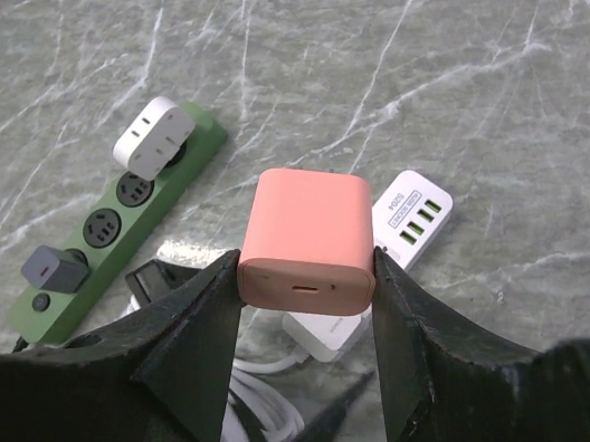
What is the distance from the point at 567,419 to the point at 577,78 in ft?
1.367

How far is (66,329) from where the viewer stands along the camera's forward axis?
39.7 centimetres

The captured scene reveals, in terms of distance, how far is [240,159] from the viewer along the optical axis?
41.4cm

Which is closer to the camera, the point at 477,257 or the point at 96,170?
the point at 477,257

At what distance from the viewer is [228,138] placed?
0.423 meters

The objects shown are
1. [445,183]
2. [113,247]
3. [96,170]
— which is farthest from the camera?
[96,170]

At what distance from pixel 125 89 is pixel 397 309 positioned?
0.456 metres

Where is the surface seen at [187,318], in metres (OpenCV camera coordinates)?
(-0.022, 0.020, 0.091)

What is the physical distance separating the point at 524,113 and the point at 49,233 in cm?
45.6

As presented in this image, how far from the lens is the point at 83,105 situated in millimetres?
478

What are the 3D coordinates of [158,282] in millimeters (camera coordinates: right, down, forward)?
(-68, 31, 222)

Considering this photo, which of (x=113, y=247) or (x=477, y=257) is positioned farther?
(x=113, y=247)

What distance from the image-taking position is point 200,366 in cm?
9.9

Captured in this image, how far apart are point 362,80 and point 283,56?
0.285 feet

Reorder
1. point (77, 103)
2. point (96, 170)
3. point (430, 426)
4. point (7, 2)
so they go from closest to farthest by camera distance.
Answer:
1. point (430, 426)
2. point (96, 170)
3. point (77, 103)
4. point (7, 2)

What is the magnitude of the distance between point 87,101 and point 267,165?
0.738 feet

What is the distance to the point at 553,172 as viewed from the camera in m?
0.342

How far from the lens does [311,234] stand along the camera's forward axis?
0.443ft

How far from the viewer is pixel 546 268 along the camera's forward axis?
12.78 inches

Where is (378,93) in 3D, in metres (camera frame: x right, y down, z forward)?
(0.077, -0.118, 0.398)

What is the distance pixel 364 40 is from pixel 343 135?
0.103m

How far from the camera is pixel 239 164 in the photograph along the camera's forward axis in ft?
1.354

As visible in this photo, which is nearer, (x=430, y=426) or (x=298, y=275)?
(x=430, y=426)
